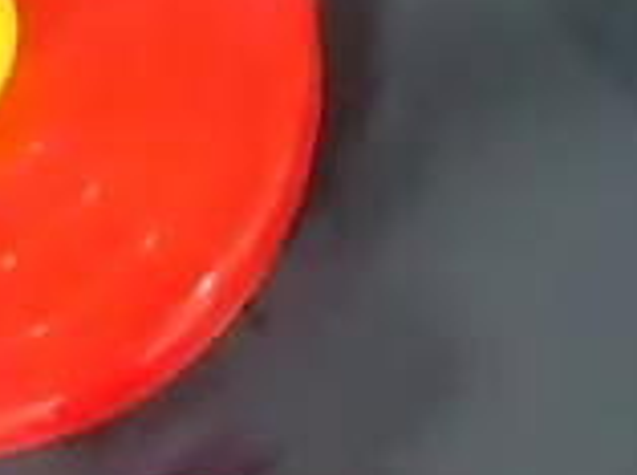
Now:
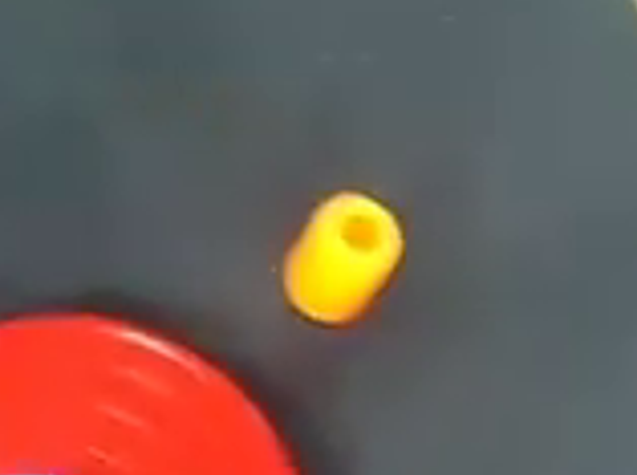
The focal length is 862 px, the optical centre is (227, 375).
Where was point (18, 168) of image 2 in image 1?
out of view
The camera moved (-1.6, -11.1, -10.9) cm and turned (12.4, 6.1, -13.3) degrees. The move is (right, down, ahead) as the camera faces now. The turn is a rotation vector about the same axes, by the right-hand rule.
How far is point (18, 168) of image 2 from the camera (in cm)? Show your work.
Same point in image 1: out of view, so can't triangulate
Depth by eye ≈ 32.6 cm
